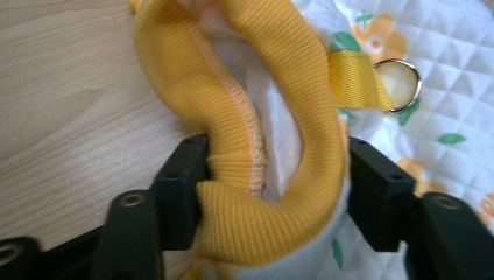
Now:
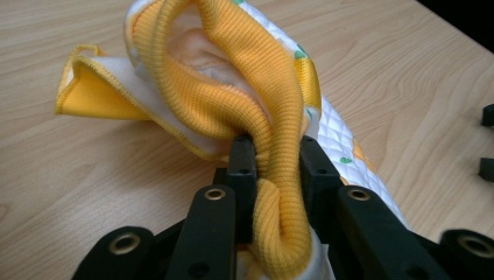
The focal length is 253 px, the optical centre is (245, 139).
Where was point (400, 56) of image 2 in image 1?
out of view
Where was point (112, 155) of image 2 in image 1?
[128, 81]
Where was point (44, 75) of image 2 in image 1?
out of view
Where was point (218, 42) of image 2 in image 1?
moved
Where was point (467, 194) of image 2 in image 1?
out of view
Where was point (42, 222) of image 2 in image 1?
[20, 167]
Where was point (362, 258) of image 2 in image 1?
on the gripper
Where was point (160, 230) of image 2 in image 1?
hidden
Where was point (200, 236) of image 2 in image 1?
on the gripper
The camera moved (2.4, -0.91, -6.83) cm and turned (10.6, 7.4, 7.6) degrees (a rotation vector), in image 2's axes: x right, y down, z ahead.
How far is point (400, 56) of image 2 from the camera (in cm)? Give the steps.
In image 1: out of view, so can't triangulate
Estimated depth: about 29.0 cm
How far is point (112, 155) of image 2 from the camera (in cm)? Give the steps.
In image 1: (128, 81)
Lens distortion: small
Without the rotation = (128, 81) rotated by (-10.6, -7.4, -7.6) degrees = (84, 145)
Shift in x = 84 - 112 = -28 px
Pixels from centre = 84 - 245 = -161 px
Depth = (focal length * move right - pixels from centre * move ahead) / shift = (253 * 2.4 - (-161) * (-6.83)) / (-28) = (607.2 - 1099.63) / (-28) = -492.43 / (-28) = 17.6 cm
